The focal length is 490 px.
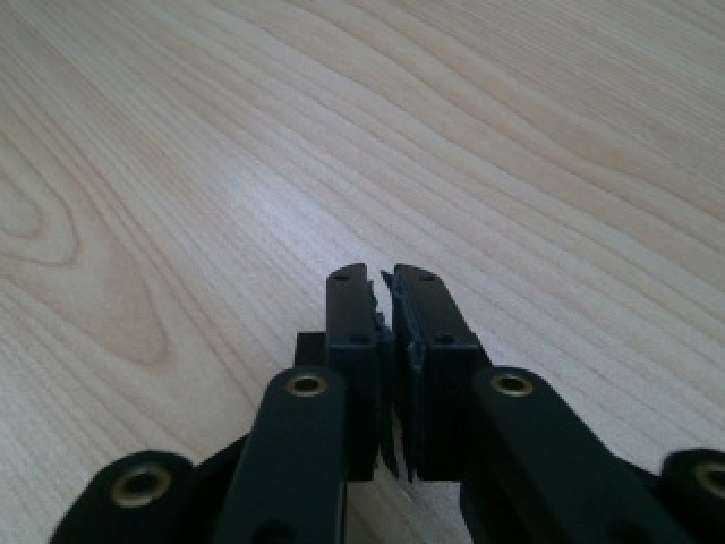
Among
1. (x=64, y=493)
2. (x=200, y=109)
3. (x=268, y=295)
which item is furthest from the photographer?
(x=200, y=109)

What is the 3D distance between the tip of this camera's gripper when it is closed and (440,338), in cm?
4.0

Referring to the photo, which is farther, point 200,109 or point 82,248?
point 200,109

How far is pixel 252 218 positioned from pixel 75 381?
0.183 feet

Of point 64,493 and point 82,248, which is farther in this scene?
point 82,248

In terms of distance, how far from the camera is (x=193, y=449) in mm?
97

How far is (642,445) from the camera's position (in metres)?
0.11

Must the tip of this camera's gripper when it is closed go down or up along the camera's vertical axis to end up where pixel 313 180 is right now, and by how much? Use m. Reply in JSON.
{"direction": "up", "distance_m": 0.032}

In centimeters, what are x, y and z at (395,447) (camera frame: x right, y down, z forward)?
(0.6, 3.0, 8.5)

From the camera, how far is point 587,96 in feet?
0.54

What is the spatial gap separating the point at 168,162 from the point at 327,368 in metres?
0.09

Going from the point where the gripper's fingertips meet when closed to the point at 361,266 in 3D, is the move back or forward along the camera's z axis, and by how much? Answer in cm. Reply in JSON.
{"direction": "back", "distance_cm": 2.0}

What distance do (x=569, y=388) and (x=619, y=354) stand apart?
0.64 inches

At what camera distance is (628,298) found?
12.6cm

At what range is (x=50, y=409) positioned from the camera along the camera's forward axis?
9.8cm

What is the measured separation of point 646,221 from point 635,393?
52 mm

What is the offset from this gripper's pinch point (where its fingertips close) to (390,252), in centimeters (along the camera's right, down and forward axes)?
(0.4, -1.1, 1.4)

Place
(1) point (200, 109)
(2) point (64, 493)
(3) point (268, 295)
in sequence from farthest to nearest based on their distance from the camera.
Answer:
(1) point (200, 109) → (3) point (268, 295) → (2) point (64, 493)

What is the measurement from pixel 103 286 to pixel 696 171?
0.17m

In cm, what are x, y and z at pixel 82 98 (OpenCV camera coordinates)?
(-8.5, -5.3, 14.4)

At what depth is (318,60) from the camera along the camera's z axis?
0.16m

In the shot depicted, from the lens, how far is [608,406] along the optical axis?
111 millimetres

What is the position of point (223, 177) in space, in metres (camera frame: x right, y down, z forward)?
(-0.038, -0.026, 0.134)

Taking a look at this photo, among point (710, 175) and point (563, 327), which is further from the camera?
point (710, 175)

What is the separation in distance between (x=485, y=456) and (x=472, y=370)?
1.3 centimetres

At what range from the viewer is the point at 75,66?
5.95 inches

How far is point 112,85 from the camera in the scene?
0.15m
